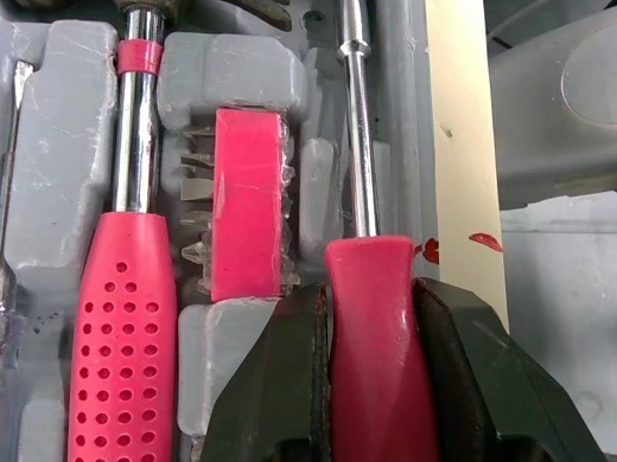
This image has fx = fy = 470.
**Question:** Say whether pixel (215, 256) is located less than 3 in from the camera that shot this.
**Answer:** No

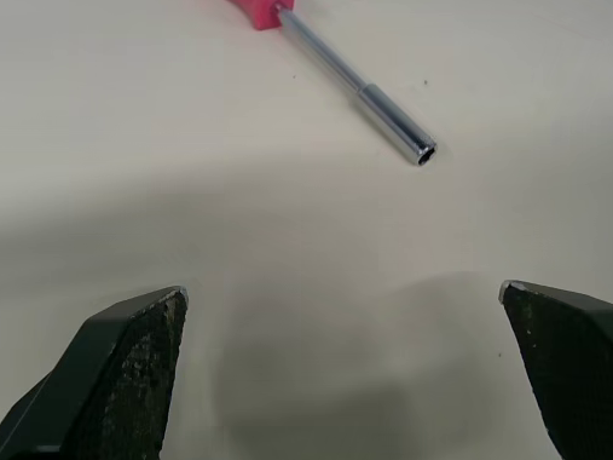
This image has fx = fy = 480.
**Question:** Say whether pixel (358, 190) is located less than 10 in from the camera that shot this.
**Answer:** Yes

